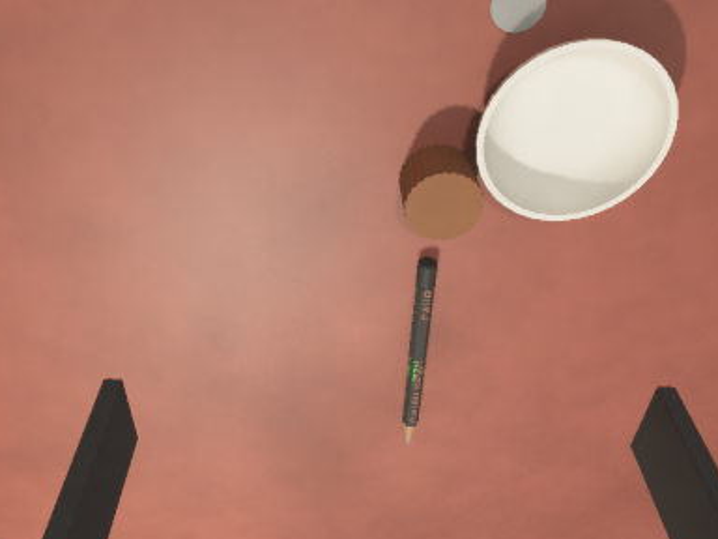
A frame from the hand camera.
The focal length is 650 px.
**distance from camera to the bowl located at (x=576, y=130) (inches)?**
11.8 inches.

**What is the distance between the camera and the coin located at (x=518, y=2) (inches)?**
10.5 inches.

**I'd like to know which is nearer the camera: pixel (x=180, y=485) or the pencil located at (x=419, y=341).**
The pencil located at (x=419, y=341).

**How far from the camera would you say the cap located at (x=440, y=193) is (inches)?**
11.4 inches.

**Camera-to-pixel (x=86, y=23) range (inches)?**
10.4 inches.

**What distance is pixel (x=335, y=27) from the camera at (inches)?**
10.6 inches.

**Estimate the camera's range to pixel (x=664, y=45). (Unit: inches)**
11.1 inches.

